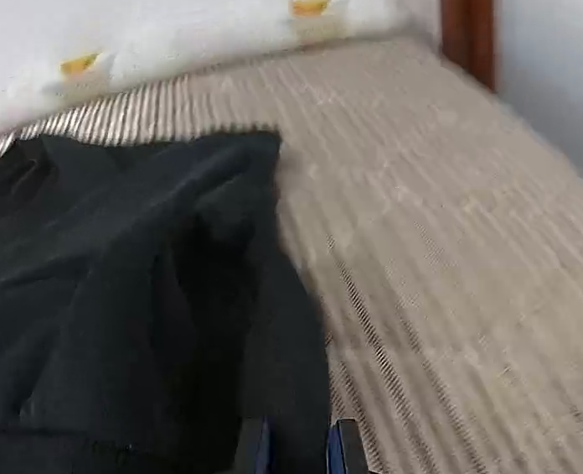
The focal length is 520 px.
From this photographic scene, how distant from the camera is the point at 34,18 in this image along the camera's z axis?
1.550 ft

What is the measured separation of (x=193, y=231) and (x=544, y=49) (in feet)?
1.340

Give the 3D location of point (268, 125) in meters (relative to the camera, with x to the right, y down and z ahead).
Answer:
(-0.017, -0.085, 0.388)

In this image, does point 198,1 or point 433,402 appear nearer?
point 433,402

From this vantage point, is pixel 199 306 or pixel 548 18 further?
pixel 548 18

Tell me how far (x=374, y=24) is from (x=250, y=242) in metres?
0.386

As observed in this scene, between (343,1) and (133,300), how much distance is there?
44.8cm

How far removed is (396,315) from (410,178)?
0.110 m

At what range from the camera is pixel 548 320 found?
0.209m

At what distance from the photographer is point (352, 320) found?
22.7cm

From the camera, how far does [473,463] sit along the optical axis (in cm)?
16.5

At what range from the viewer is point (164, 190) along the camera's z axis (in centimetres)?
29.1

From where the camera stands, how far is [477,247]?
25.1cm

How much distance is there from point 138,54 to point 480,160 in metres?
0.360

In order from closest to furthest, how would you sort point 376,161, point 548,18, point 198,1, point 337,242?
point 337,242 → point 376,161 → point 548,18 → point 198,1

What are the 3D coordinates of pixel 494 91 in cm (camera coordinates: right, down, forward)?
(23.6, -17.5, 56.1)

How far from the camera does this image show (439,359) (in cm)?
20.4

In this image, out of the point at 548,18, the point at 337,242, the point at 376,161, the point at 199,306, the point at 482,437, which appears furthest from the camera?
the point at 548,18

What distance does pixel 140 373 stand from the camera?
0.171m

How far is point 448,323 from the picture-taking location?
8.54 inches

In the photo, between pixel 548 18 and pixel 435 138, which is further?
pixel 548 18

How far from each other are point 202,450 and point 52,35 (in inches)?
19.28

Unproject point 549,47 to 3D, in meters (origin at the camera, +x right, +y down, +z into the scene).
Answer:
(0.251, -0.194, 0.445)
